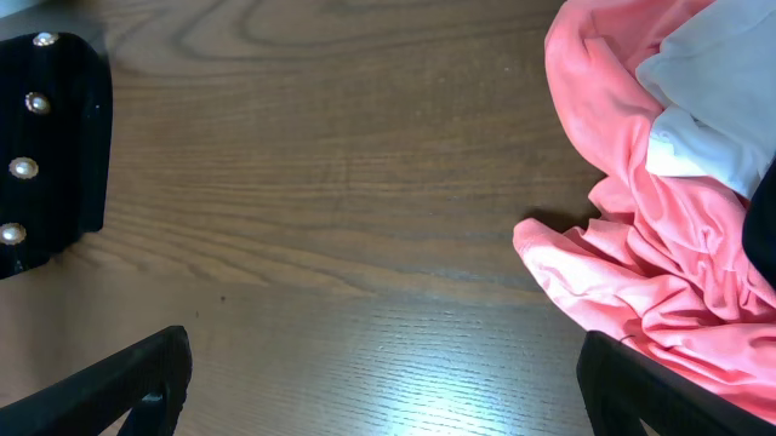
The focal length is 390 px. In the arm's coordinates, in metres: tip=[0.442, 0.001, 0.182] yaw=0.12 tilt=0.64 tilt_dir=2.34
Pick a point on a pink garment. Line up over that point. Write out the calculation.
Pink garment: at (650, 277)
Spot straight below the gripper: (499, 285)
Offset right in the image ≈ 0.084 m
Offset up in the image ≈ 0.010 m
Image right, in the arm's axes = (cos(yaw), sin(yaw)) = (cos(0.12), sin(0.12)) = (0.993, 0.120)
Image up, in the arm's axes = (-sin(yaw), cos(yaw)) = (-0.120, 0.993)
Move = offset right × image right + offset up × image up = 0.084 × (0.993, 0.120) + 0.010 × (-0.120, 0.993) = (0.082, 0.020) m
New position = tip + move = (0.442, 0.001) + (0.082, 0.020) = (0.524, 0.021) m
Distance to move = √(0.082² + 0.020²) = 0.084 m
Already lined up (within 0.02 m)? 0.084 ≥ 0.02, so no
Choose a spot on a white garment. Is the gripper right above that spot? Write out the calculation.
White garment: at (709, 74)
Spot straight below the gripper: (499, 285)
Offset right in the image ≈ 0.109 m
Offset up in the image ≈ 0.113 m
Image right, in the arm's axes = (cos(yaw), sin(yaw)) = (cos(0.12), sin(0.12)) = (0.993, 0.120)
Image up, in the arm's axes = (-sin(yaw), cos(yaw)) = (-0.120, 0.993)
Move = offset right × image right + offset up × image up = 0.109 × (0.993, 0.120) + 0.113 × (-0.120, 0.993) = (0.095, 0.125) m
New position = tip + move = (0.442, 0.001) + (0.095, 0.125) = (0.537, 0.126) m
Distance to move = √(0.095² + 0.125²) = 0.157 m
Lined up (within 0.02 m)? 0.157 ≥ 0.02, so no
